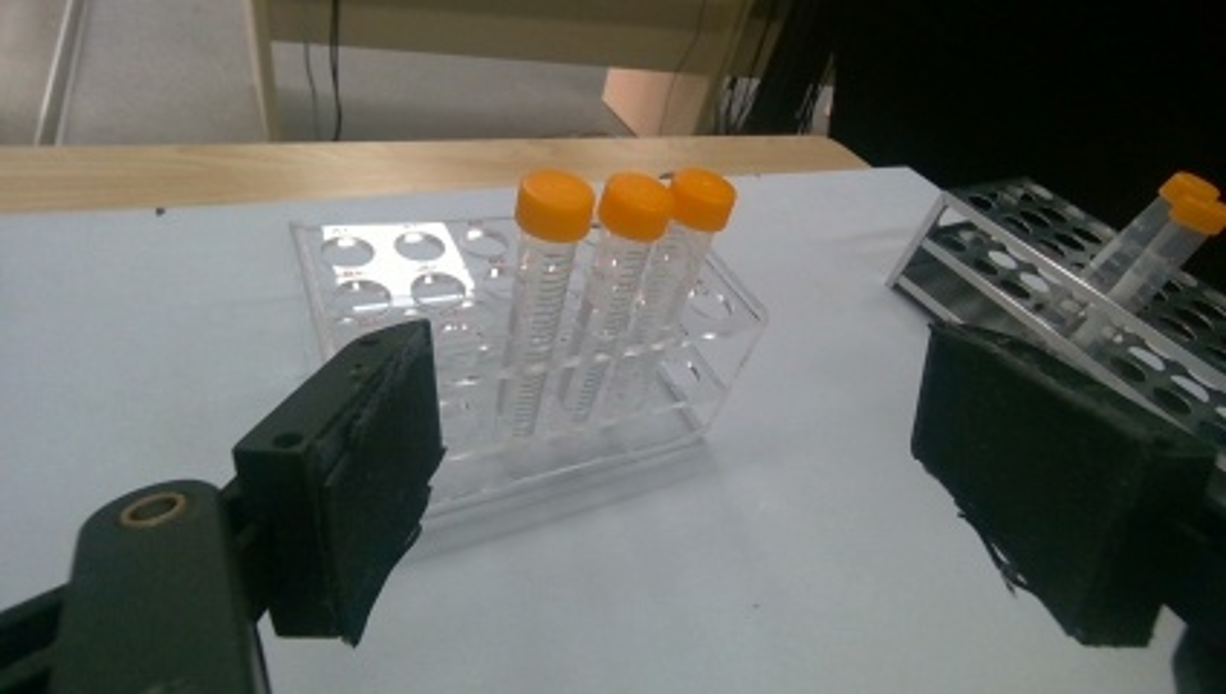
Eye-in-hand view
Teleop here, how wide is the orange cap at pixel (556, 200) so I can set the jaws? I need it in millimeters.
I'd put it at 19mm.
